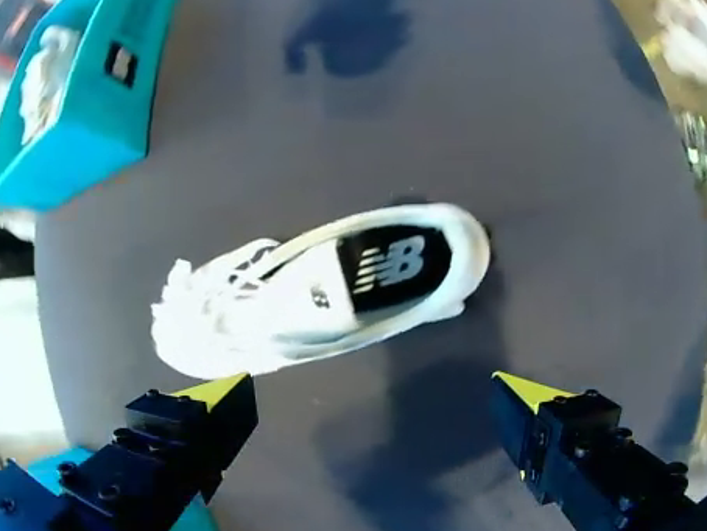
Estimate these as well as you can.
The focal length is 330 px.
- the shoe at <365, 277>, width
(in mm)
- Approx. 74 mm.
